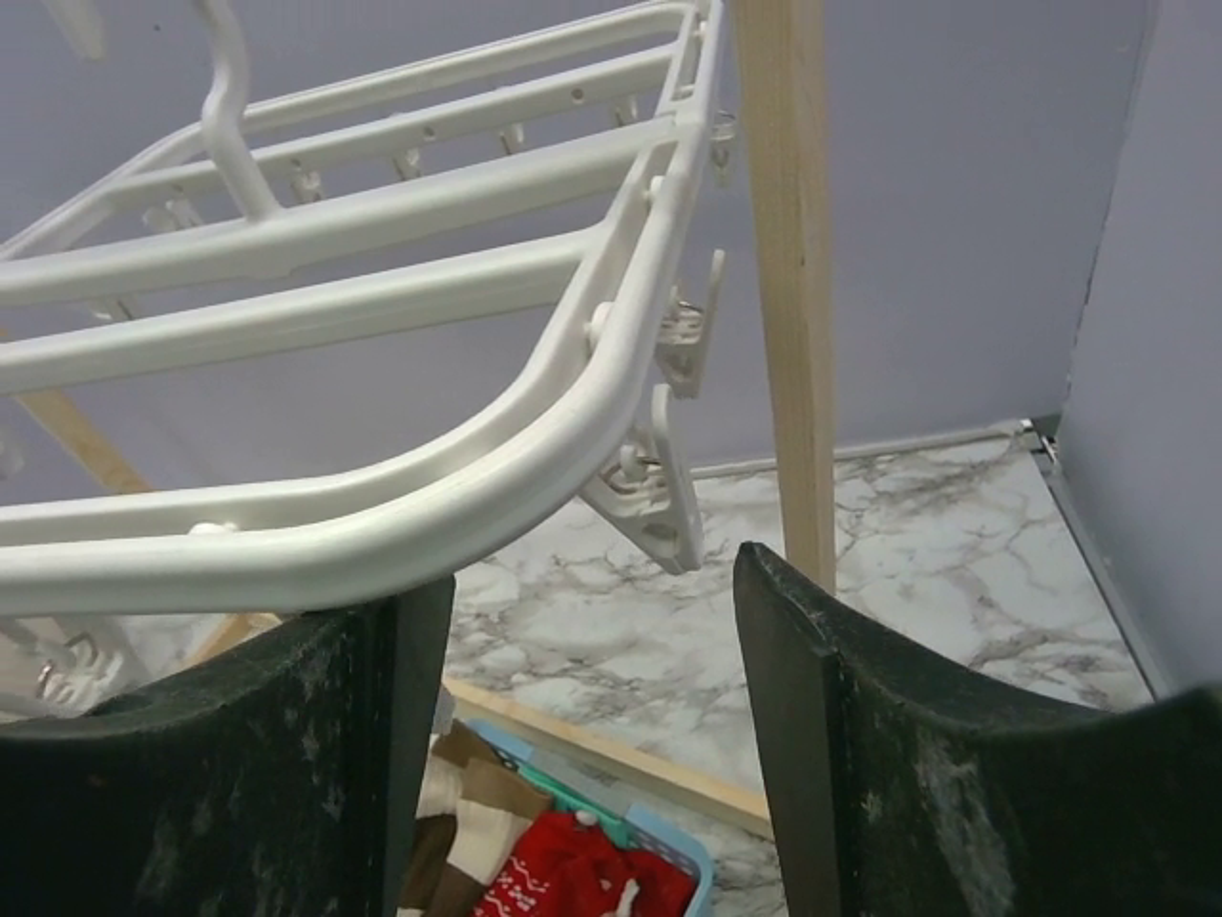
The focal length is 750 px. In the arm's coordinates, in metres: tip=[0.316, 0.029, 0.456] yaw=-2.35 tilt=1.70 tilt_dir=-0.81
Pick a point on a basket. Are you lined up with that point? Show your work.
Basket: pixel (625, 820)
Going straight down, the gripper lands at: (587, 562)
Offset right in the picture ≈ -0.069 m, ignoring height (the point only appears right of the landing spot because of the viewpoint)
Offset up in the picture ≈ 0.101 m, ignoring height (the point only appears below the landing spot because of the viewpoint)
Picture right, in the arm's axes = (cos(yaw), sin(yaw)) = (cos(-2.35), sin(-2.35)) = (-0.703, -0.711)
Picture up, in the arm's axes = (-sin(yaw), cos(yaw)) = (0.711, -0.703)
Move = offset right · picture right + offset up · picture up = -0.069 · (-0.703, -0.711) + 0.101 · (0.711, -0.703) = (0.120, -0.022) m
New position = tip + move = (0.316, 0.029) + (0.120, -0.022) = (0.436, 0.007) m
Distance to move = √(0.120² + (-0.022)²) = 0.122 m
Lined up (within 0.02 m)? 0.122 ≥ 0.02, so no
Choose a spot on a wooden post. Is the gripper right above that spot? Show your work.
Wooden post: pixel (778, 33)
Going straight down, the gripper lands at: (587, 562)
Offset right in the picture ≈ 0.055 m
Offset up in the picture ≈ 0.065 m
Picture right, in the arm's axes = (cos(yaw), sin(yaw)) = (cos(-2.35), sin(-2.35)) = (-0.703, -0.711)
Picture up, in the arm's axes = (-sin(yaw), cos(yaw)) = (0.711, -0.703)
Move = offset right · picture right + offset up · picture up = 0.055 · (-0.703, -0.711) + 0.065 · (0.711, -0.703) = (0.008, -0.085) m
New position = tip + move = (0.316, 0.029) + (0.008, -0.085) = (0.324, -0.056) m
Distance to move = √(0.008² + (-0.085)²) = 0.085 m
Lined up (within 0.02 m)? 0.085 ≥ 0.02, so no
